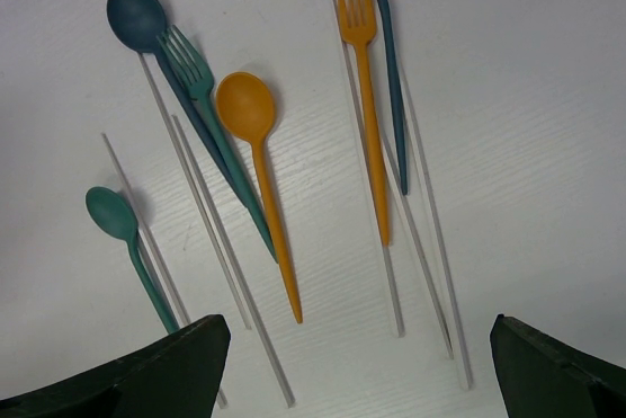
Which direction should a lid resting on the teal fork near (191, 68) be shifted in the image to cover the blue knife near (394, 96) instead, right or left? Right.
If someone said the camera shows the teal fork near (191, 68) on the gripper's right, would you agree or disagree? Disagree.
